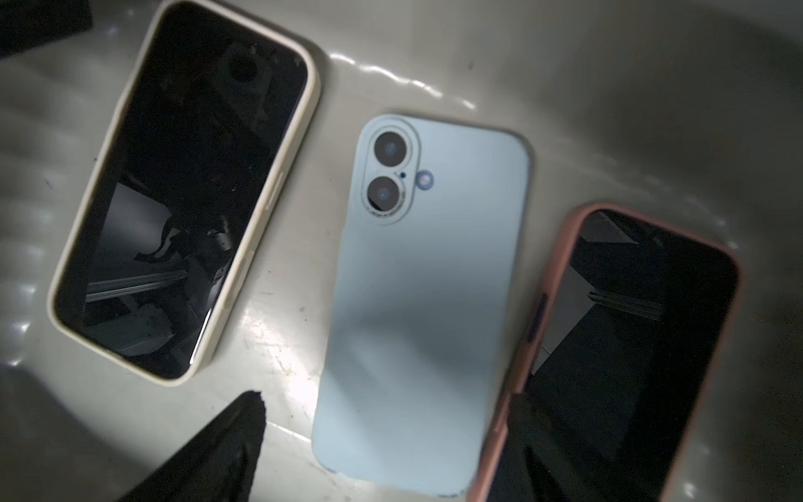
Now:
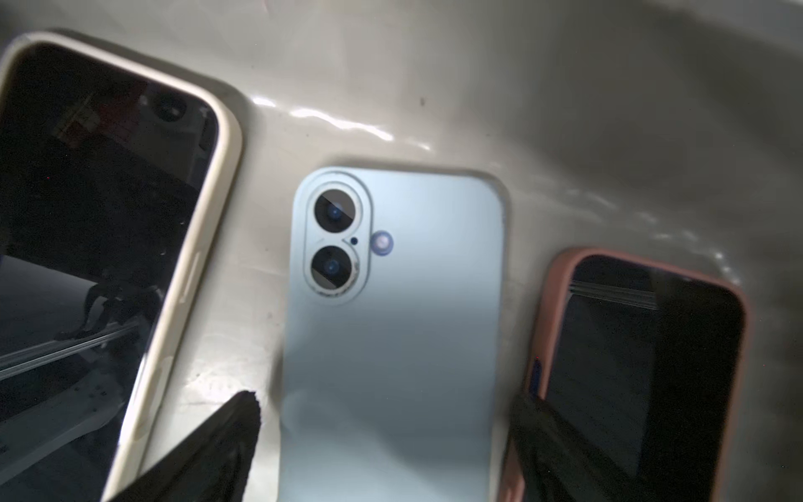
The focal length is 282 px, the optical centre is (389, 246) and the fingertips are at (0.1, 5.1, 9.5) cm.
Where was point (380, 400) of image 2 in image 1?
[411, 306]
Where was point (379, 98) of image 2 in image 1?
[435, 60]
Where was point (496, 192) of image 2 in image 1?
[524, 147]
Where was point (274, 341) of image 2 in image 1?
[329, 254]
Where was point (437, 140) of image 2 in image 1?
[479, 99]
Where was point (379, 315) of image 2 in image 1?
[417, 237]
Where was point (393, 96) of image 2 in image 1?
[447, 59]
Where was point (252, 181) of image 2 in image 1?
[324, 123]
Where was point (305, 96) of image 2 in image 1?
[375, 54]
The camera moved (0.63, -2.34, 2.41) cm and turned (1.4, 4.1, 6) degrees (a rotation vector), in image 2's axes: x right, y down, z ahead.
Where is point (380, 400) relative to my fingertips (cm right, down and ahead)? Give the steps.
Same point in image 1: (411, 306)
Lens distortion: small
Corrected for the turn = (411, 306) rotated by (-1.4, -4.1, -6) degrees = (397, 311)
Disparity in y = 311 - 400 = -89 px
Pixels from centre = 311 - 246 = 65 px
Depth = (focal length * move down - pixels from centre * move ahead) / disparity = (282 * (-2.34) - 65 * 2.41) / (-89) = (-659.88 - 156.65) / (-89) = -816.53 / (-89) = 9.2 cm
Right of the camera: about -0.3 cm
Down from the camera: about 4.7 cm
Offset = (right, down, depth) - fingertips = (-0.3, 4.7, 9.2) - (0.1, 5.1, 9.5) = (-0.4, -0.4, -0.3) cm
If I closed now, would that point be between the fingertips? yes
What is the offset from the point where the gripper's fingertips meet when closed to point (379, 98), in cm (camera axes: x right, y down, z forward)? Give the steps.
Same point in image 1: (435, 60)
Lens distortion: small, but non-square pixels can throw off triangulation
Depth by eye: about 8.8 cm
Right of the camera: about -0.3 cm
Down from the camera: about -4.3 cm
Offset = (right, down, depth) - fingertips = (-0.3, -4.3, 8.8) - (0.1, 5.1, 9.5) = (-0.4, -9.4, -0.7) cm
If I closed now, would that point be between the fingertips? no
